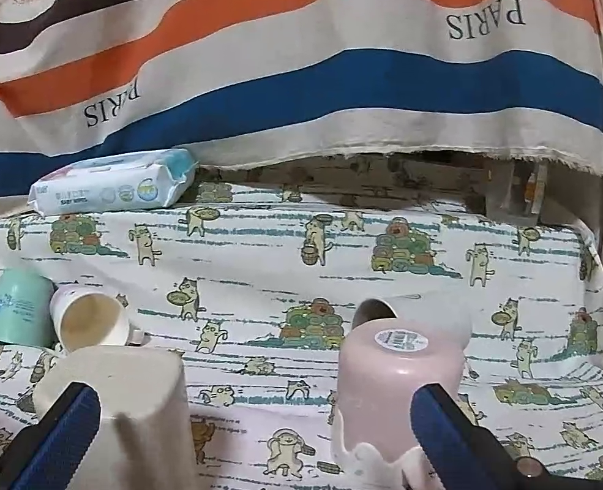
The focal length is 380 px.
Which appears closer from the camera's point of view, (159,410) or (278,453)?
(159,410)

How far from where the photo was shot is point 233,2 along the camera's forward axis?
1.259ft

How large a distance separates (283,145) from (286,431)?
1.035ft

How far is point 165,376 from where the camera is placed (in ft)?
0.489

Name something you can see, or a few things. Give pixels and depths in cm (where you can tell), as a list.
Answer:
- white cup (409, 315)
- cream cup (134, 446): 12.0 cm
- pink cup (397, 391): 19.5 cm

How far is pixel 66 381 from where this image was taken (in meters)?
0.133

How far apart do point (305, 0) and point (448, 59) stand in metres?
0.179

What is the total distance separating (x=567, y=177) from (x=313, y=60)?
39.6cm

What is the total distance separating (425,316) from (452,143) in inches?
8.44

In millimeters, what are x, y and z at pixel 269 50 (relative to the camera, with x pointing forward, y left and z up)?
(397, 31, 228)

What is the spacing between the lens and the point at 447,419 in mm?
86

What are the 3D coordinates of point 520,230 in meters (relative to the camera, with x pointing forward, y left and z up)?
(0.406, -0.270, 0.023)

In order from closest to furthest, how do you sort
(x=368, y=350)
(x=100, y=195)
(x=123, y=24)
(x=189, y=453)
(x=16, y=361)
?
(x=189, y=453) → (x=368, y=350) → (x=16, y=361) → (x=100, y=195) → (x=123, y=24)

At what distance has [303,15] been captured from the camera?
0.375m

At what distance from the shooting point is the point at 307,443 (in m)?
0.243

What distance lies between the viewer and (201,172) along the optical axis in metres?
0.527

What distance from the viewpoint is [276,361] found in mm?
378

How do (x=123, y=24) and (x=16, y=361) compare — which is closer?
(x=16, y=361)
